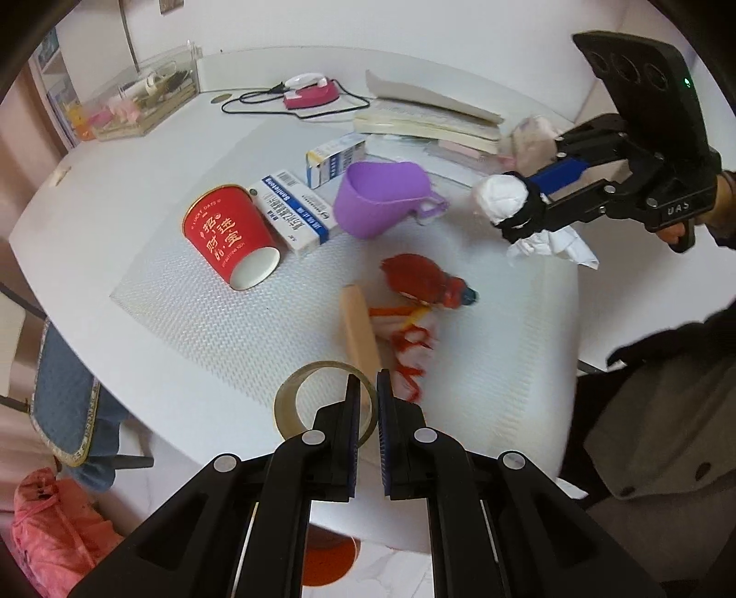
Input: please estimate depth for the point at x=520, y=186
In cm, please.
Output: 12.7cm
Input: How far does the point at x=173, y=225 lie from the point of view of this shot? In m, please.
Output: 0.263m
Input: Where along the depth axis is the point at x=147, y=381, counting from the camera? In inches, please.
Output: 7.7in
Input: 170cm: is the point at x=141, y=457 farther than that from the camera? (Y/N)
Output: N
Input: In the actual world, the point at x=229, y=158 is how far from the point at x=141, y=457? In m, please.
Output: 1.015m
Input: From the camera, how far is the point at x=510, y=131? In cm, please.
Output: 34.5cm
